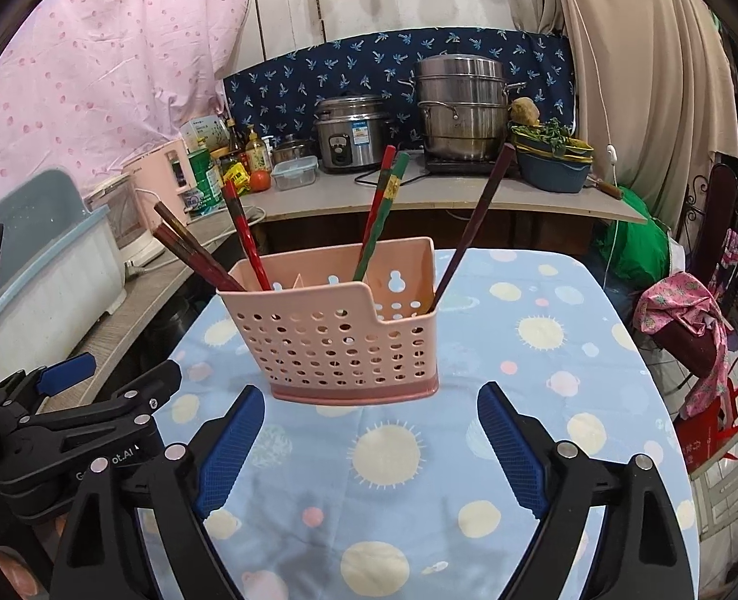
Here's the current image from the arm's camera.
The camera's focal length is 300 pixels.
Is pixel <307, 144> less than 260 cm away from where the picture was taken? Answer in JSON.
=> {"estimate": true}
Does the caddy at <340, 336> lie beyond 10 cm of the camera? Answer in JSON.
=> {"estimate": true}
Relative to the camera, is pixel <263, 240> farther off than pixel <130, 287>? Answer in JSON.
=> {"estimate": true}
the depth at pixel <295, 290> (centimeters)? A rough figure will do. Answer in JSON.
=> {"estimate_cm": 22}
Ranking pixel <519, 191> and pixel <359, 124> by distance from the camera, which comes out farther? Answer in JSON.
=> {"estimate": "pixel <359, 124>"}
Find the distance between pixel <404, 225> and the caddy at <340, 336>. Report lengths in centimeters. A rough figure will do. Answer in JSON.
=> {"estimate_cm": 60}
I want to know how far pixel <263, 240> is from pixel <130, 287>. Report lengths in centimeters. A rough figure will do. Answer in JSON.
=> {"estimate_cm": 46}
